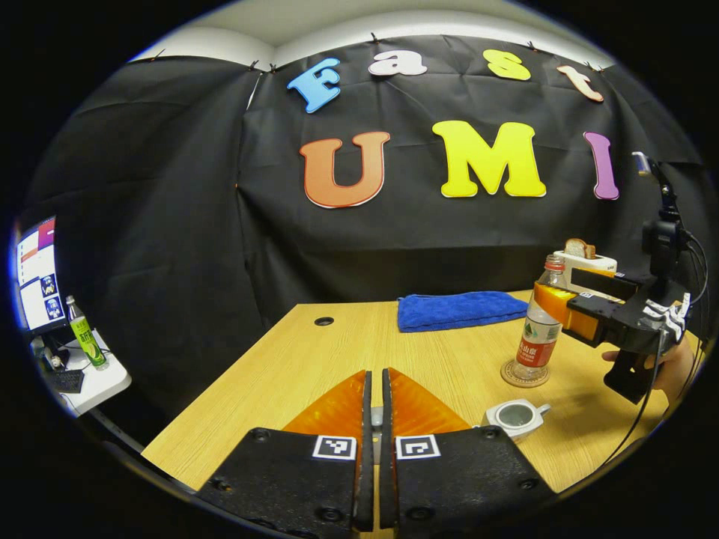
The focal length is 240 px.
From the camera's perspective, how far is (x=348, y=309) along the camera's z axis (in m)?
0.68

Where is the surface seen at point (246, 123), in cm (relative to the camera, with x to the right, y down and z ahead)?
(-48.6, -68.3, 74.1)

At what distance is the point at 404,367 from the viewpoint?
374 millimetres

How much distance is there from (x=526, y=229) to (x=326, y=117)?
2.687 ft

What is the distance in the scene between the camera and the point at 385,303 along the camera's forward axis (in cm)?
70.2

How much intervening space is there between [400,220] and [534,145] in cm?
54.7

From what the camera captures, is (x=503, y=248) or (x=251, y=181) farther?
(x=251, y=181)

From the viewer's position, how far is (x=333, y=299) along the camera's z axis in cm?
79.5

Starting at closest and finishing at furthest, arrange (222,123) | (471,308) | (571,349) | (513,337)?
(571,349) < (513,337) < (471,308) < (222,123)

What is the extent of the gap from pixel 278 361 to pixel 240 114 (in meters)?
1.05

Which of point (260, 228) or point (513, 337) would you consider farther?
point (260, 228)

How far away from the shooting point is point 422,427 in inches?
2.91

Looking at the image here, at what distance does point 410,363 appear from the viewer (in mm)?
387

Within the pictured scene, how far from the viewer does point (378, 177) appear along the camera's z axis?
0.69 metres

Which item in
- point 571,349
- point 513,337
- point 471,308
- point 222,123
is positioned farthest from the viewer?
point 222,123

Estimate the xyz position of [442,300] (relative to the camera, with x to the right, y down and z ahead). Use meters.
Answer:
(0.218, 0.093, 0.601)

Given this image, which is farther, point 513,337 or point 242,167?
point 242,167

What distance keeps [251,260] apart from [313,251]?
246 millimetres

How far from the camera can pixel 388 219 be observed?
0.69 metres

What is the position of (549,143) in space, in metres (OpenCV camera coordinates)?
(0.608, -0.484, 0.492)

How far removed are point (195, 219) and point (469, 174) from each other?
0.86m

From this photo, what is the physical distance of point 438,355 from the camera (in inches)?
15.86

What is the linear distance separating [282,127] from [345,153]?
32.3 centimetres
